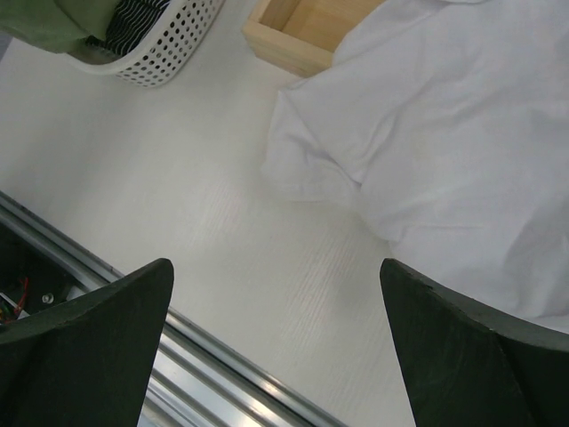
Need the closer of the spot at <327, 237> and the spot at <429, 413> to the camera.
=> It's the spot at <429, 413>.
Compute the depth of the spot at <372, 83> in camera coordinates. Report lengths in cm.
=> 30.2 cm from the camera.
I'd like the distance from the camera to the spot at <292, 17>. Report lengths in cm.
=> Roughly 41.1 cm from the viewpoint.
